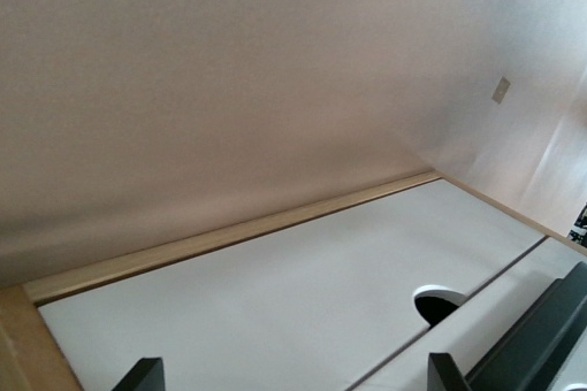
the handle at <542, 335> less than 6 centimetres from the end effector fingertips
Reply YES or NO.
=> NO.
